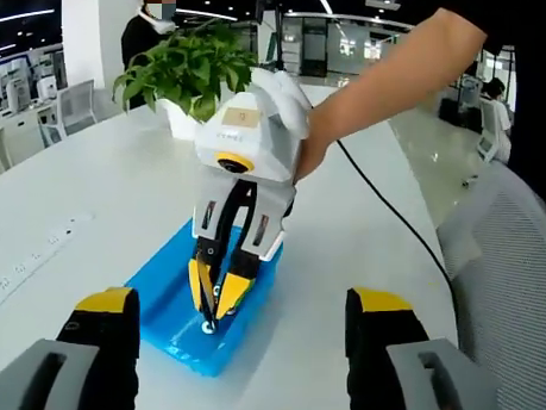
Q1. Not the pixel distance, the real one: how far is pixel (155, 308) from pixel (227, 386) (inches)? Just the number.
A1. 4.8

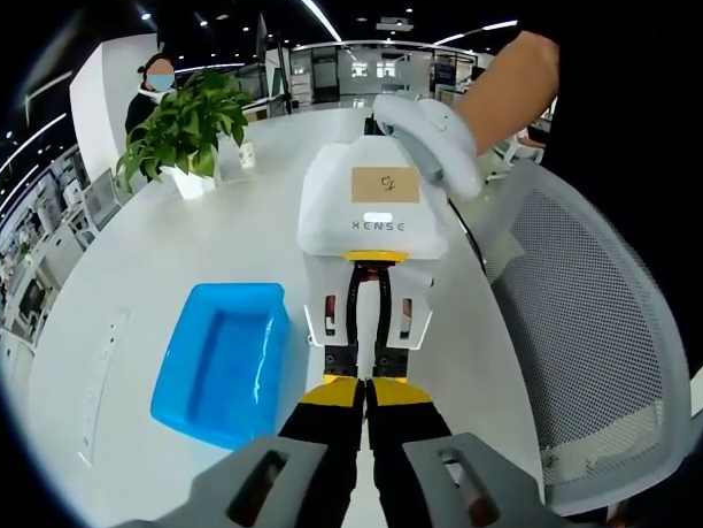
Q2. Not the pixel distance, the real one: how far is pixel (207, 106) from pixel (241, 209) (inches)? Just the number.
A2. 11.0

